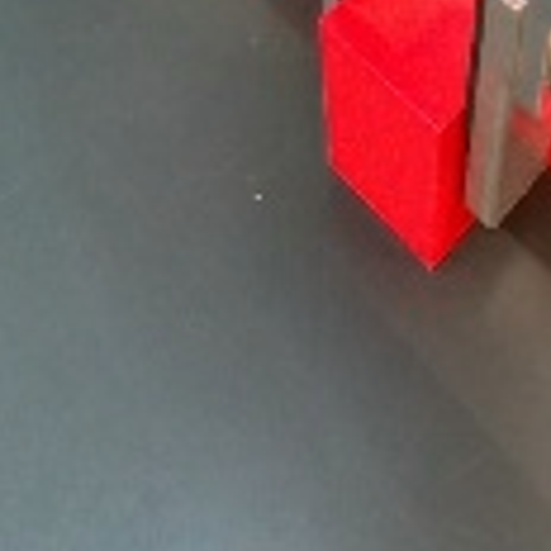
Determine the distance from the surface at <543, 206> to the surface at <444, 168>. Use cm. 3.2 centimetres.
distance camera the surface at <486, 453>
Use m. 0.127 metres.
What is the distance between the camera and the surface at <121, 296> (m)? 0.150 metres.
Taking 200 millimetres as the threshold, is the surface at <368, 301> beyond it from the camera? No.
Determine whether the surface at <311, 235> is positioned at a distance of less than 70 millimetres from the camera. No.
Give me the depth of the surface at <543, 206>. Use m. 0.148 metres.
